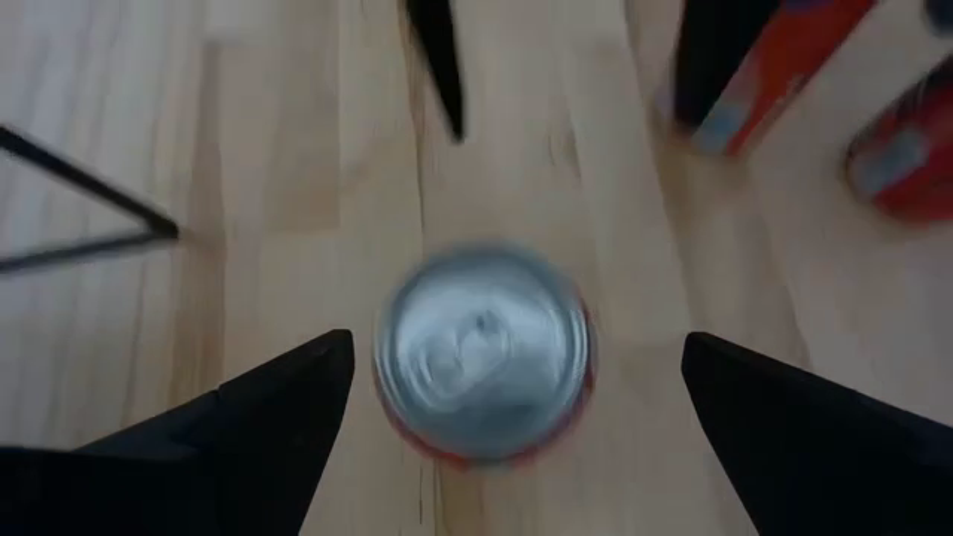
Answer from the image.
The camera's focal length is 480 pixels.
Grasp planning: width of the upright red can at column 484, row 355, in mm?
56 mm
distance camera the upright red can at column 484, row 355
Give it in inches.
4.8 in
